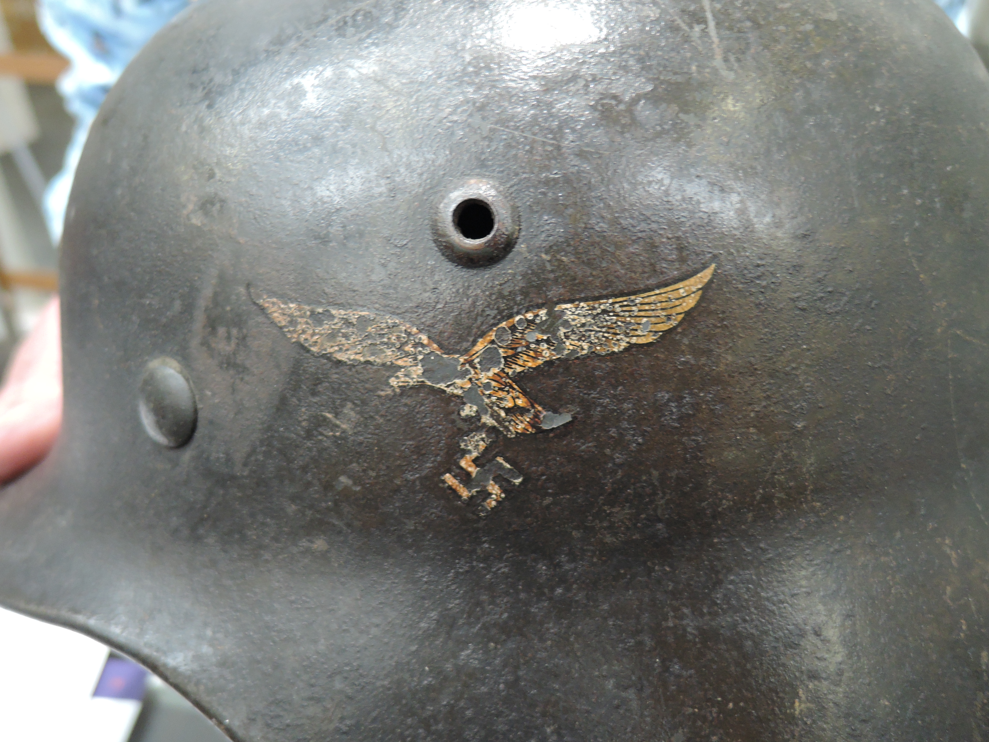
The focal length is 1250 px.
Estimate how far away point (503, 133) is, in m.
0.169
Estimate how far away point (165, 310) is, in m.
0.187
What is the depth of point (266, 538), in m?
0.184
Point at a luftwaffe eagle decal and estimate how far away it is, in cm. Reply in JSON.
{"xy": [489, 356], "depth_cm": 16.9}
